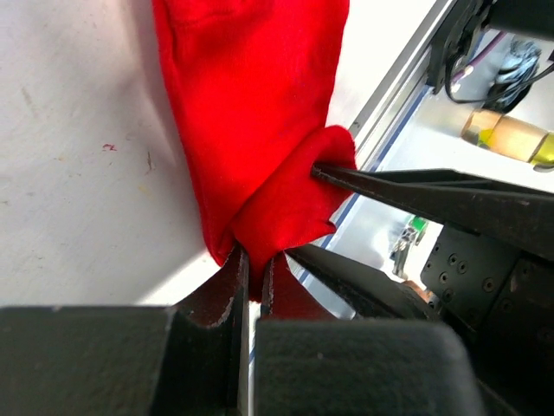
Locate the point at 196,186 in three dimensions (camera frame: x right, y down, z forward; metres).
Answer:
(-0.027, -0.008, 0.117)

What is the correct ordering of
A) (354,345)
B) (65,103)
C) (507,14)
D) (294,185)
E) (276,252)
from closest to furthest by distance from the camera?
(354,345)
(65,103)
(276,252)
(294,185)
(507,14)

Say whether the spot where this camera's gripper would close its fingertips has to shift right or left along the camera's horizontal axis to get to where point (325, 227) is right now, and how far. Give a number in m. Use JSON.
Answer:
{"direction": "right", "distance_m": 0.029}

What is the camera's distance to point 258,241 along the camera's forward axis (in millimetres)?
133

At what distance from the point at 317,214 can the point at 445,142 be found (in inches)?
20.92

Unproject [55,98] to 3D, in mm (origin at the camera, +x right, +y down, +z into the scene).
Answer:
(-48, -24, 73)

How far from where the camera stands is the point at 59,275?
9.5cm

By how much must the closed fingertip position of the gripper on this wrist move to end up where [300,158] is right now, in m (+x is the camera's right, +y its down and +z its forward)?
(0.017, -0.041, 0.002)

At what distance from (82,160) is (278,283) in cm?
6.1

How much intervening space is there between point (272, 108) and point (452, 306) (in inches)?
4.70

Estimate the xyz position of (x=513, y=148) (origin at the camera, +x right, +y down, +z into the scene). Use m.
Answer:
(0.463, -0.120, 0.652)

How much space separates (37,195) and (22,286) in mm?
27

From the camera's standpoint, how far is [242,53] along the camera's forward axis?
0.342 feet

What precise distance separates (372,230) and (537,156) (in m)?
0.44

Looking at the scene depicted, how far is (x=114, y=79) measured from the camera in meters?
0.08

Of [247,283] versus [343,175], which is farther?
[343,175]

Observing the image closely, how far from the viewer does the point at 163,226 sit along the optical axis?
0.12 metres

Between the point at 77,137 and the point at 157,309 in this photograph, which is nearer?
the point at 157,309

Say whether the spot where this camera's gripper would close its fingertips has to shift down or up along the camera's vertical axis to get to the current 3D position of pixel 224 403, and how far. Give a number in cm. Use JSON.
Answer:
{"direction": "down", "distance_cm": 2.1}

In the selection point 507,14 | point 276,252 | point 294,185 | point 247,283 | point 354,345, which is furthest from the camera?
point 507,14

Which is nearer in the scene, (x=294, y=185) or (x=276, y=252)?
(x=276, y=252)

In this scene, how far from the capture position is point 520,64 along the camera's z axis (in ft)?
2.17

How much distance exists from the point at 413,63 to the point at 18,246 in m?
0.26

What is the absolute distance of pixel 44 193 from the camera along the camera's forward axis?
0.08 m

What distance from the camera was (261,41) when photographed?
107mm

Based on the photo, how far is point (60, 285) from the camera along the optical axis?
0.319 feet

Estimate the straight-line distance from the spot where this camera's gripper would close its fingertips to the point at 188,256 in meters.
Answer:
0.03
